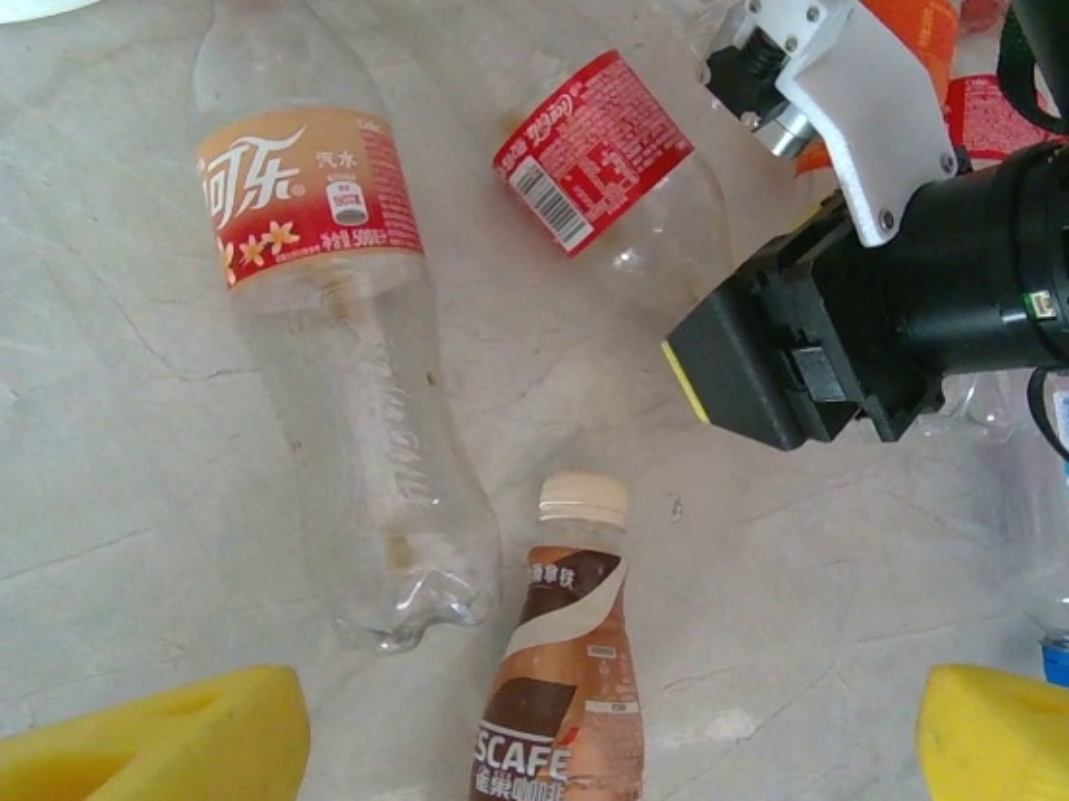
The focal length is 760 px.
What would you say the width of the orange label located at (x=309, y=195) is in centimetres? 5.8 cm
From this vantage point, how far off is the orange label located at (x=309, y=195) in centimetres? 21.7 cm
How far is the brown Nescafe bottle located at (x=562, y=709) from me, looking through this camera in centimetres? 24.4 cm
